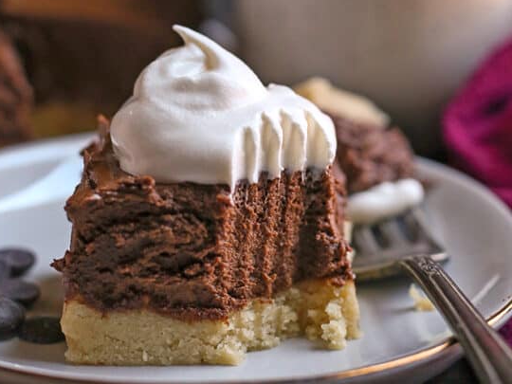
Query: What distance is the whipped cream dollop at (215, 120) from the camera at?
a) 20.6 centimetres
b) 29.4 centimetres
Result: b)
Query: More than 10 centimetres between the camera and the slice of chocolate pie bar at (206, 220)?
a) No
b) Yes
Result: b)
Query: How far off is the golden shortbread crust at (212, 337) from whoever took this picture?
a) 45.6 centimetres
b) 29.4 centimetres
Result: b)
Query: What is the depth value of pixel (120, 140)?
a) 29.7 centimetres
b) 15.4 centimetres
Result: a)
